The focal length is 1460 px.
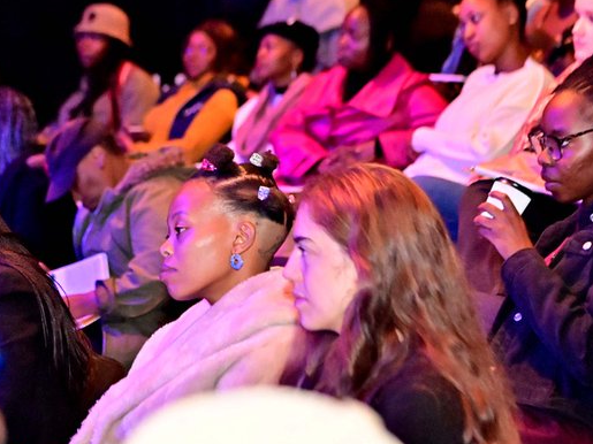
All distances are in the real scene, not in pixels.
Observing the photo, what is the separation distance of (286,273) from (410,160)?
346 centimetres

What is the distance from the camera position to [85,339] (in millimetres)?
3825

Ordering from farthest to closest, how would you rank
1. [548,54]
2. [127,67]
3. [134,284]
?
[127,67], [548,54], [134,284]

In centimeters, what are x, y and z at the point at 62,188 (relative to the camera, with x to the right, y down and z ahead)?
(-100, -14, 618)

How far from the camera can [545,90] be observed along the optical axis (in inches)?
216

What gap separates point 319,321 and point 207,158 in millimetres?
1129

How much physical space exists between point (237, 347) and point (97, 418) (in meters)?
0.41

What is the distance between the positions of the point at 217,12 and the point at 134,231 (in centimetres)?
496

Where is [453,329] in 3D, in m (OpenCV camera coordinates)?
(0.27, 0.19, 2.58)

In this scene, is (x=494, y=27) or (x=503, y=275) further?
(x=494, y=27)

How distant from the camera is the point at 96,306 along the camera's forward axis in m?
4.94

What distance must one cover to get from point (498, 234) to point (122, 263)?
217cm

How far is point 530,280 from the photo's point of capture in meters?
3.34

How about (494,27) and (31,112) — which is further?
(31,112)

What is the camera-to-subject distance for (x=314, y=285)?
2.65m

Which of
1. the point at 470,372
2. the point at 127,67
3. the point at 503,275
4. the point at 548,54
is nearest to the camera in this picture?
the point at 470,372

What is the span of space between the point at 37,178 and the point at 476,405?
4127mm

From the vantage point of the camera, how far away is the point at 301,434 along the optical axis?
4.46 feet

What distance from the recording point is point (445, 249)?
8.66 ft

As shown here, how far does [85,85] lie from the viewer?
8.51 m

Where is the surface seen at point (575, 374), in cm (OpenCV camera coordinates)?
(61, 34, 330)

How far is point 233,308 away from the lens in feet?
11.1

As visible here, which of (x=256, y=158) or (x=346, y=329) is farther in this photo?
(x=256, y=158)
